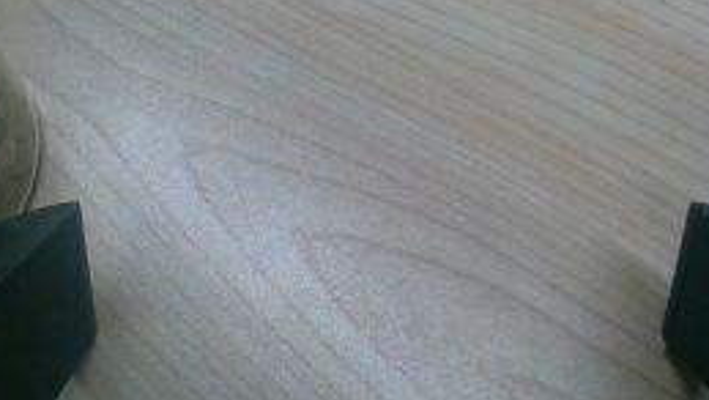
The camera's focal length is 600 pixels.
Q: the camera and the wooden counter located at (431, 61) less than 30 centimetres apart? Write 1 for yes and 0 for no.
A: 1
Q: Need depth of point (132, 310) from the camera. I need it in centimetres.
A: 12.3 centimetres
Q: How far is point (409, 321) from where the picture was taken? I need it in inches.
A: 4.9 inches
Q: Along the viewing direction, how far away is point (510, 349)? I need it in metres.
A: 0.122 metres
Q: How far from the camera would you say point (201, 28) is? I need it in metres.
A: 0.158 metres
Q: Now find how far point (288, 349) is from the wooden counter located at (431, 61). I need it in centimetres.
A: 8.1 centimetres
